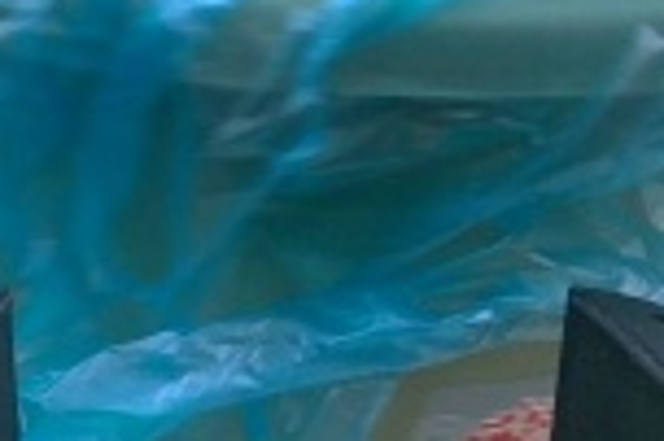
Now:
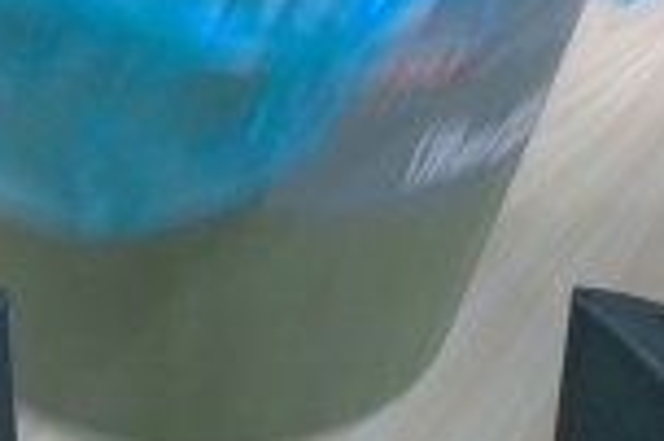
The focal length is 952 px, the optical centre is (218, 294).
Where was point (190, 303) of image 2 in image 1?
out of view
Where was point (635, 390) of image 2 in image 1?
on the gripper
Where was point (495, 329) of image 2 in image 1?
out of view
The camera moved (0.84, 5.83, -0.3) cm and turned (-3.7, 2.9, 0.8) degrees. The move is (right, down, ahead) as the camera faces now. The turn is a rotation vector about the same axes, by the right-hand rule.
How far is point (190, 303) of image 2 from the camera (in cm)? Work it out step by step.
Same point in image 1: out of view, so can't triangulate
Depth: about 21.1 cm
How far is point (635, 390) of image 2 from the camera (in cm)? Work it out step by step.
Same point in image 1: it moves with the camera, so can't triangulate
Depth: about 8.8 cm
